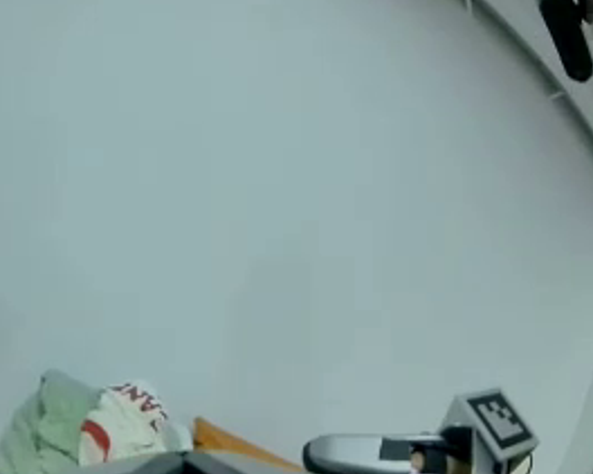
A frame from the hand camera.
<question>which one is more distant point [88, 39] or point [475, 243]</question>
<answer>Point [475, 243].</answer>
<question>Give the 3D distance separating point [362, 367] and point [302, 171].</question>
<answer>56.5 centimetres.</answer>
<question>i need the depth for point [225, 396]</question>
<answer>76.6 centimetres.</answer>
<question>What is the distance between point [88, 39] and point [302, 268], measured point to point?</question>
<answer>82.8 centimetres.</answer>
